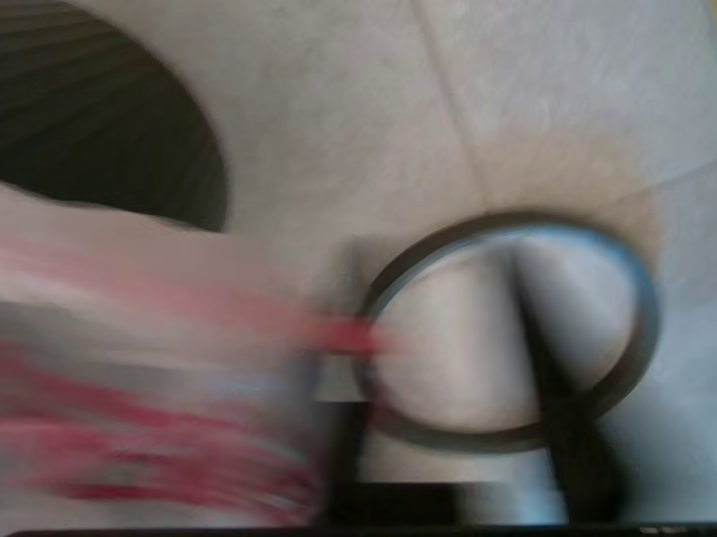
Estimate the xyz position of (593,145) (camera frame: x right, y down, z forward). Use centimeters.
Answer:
(15.1, -8.0, 29.5)

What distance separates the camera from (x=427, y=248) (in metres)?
0.333

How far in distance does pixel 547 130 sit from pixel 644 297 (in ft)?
0.530

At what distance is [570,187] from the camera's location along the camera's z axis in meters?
0.312

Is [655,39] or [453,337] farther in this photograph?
[453,337]

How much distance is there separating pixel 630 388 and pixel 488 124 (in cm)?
27.6

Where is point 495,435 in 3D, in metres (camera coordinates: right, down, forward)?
(0.135, 0.166, 0.460)

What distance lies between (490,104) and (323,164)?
10.9cm

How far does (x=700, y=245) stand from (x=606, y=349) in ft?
0.378

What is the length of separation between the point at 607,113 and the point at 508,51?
77mm

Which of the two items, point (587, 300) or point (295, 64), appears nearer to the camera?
point (295, 64)

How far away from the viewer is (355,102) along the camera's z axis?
28.1cm

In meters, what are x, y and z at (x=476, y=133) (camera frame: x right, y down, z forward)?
(0.073, -0.084, 0.292)

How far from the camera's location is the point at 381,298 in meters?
0.349

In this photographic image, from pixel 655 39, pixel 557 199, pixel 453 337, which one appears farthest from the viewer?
pixel 453 337

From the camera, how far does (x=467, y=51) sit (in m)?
0.264

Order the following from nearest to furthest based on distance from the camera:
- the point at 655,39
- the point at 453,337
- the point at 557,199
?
the point at 655,39 → the point at 557,199 → the point at 453,337

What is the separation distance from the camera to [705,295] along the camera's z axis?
364 millimetres

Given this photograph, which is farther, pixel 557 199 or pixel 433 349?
pixel 433 349

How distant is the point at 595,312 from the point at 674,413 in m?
0.179

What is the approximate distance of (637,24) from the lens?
255 millimetres

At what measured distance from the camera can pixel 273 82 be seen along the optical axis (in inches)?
10.79

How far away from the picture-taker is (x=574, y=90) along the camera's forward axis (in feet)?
0.905
